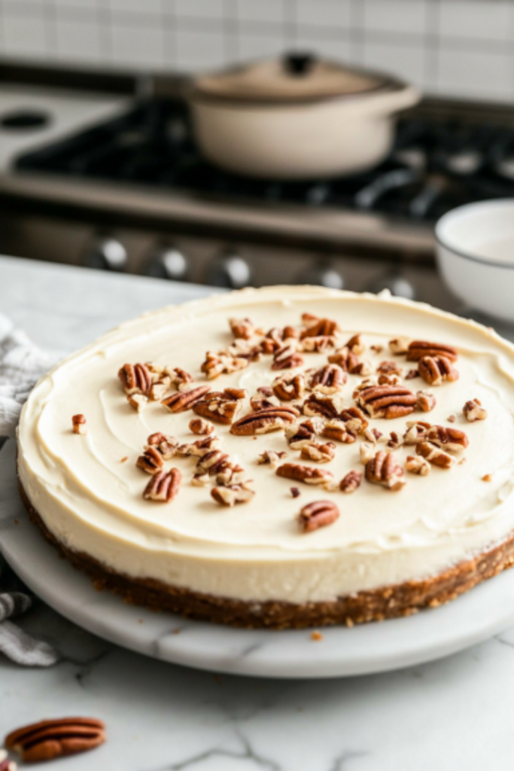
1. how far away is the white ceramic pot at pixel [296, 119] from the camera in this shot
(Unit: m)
I'd say 1.601m.
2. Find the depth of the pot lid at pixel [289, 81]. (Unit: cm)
I'd estimate 166.0cm.
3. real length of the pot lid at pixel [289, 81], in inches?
I'd say 9.9in.
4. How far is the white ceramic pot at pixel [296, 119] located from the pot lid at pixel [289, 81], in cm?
My estimate is 8.2cm.
